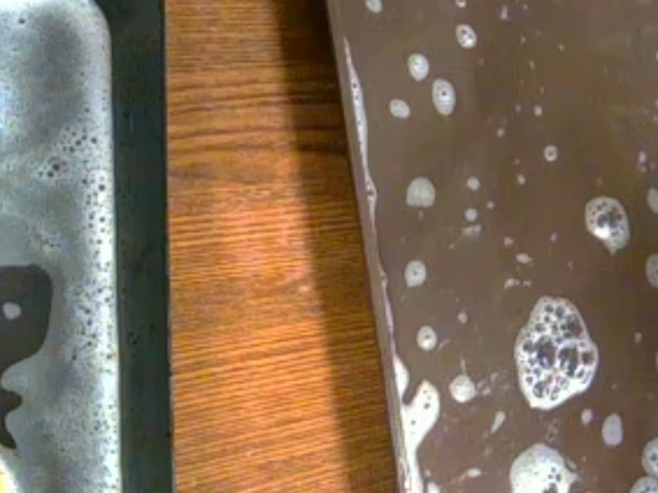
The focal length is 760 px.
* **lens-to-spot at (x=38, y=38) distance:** 23.6 cm.
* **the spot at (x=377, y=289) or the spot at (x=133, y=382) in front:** The spot at (x=133, y=382).
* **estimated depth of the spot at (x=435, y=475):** 29.9 cm.
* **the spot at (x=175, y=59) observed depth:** 26.8 cm.
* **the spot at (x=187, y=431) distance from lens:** 25.3 cm.
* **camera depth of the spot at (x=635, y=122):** 38.3 cm.
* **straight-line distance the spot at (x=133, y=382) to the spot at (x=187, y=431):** 3.0 cm.
